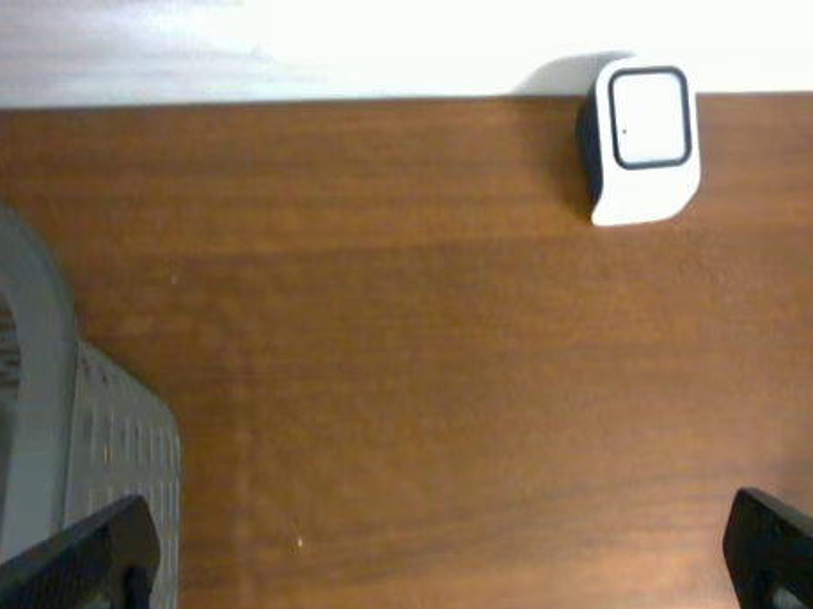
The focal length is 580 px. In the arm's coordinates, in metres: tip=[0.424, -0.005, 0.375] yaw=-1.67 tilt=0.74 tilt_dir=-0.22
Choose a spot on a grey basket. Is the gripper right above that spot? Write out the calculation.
Grey basket: pixel (23, 432)
Going straight down, the gripper lands at: (392, 492)
Offset right in the picture ≈ -0.127 m
Offset up in the picture ≈ 0.022 m
Picture right, in the arm's axes = (cos(yaw), sin(yaw)) = (cos(-1.67), sin(-1.67)) = (-0.099, -0.995)
Picture up, in the arm's axes = (-sin(yaw), cos(yaw)) = (0.995, -0.099)
Move = offset right × picture right + offset up × picture up = -0.127 × (-0.099, -0.995) + 0.022 × (0.995, -0.099) = (0.034, 0.124) m
New position = tip + move = (0.424, -0.005) + (0.034, 0.124) = (0.458, 0.119) m
Distance to move = √(0.034² + 0.124²) = 0.129 m
Lined up (within 0.02 m)? 0.129 ≥ 0.02, so no
